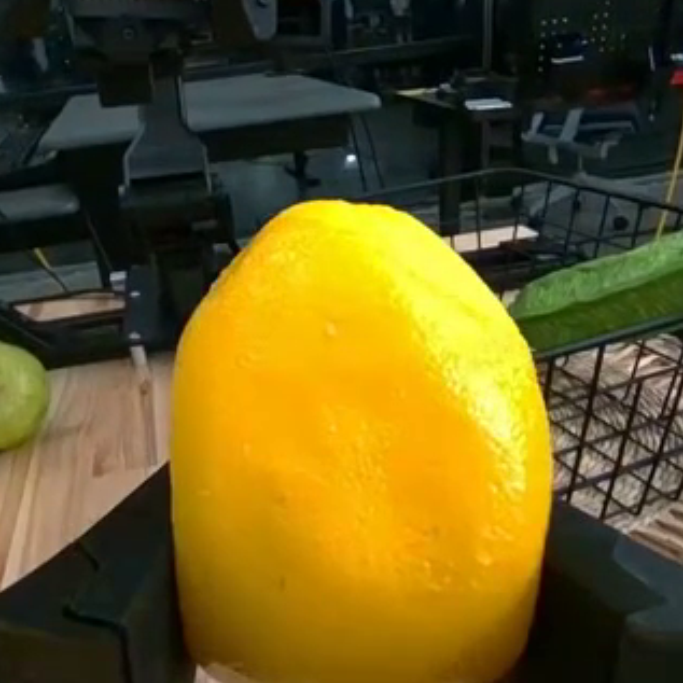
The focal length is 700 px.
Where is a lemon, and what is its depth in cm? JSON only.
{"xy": [360, 425], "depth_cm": 7.2}
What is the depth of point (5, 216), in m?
0.905
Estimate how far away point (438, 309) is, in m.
0.077
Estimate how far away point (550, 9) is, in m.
2.004
